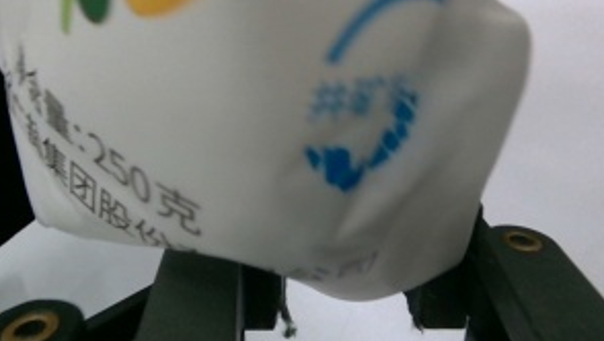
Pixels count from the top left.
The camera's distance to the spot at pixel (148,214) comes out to 6.3 cm.
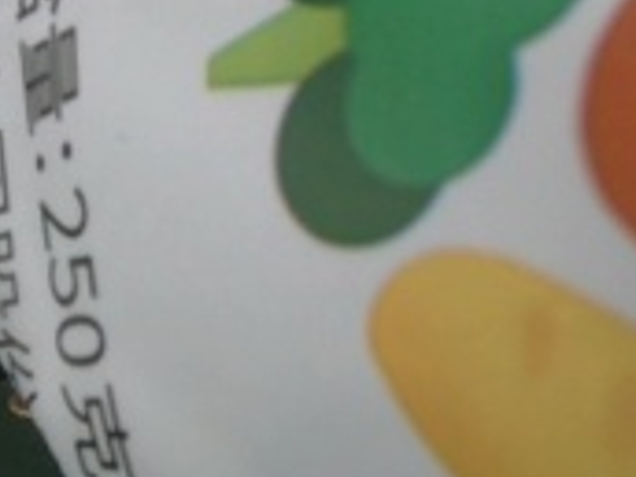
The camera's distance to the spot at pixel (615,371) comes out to 4.1 cm.
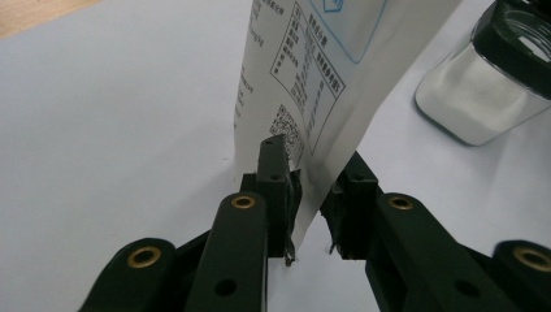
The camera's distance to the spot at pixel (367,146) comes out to 21.4 cm.
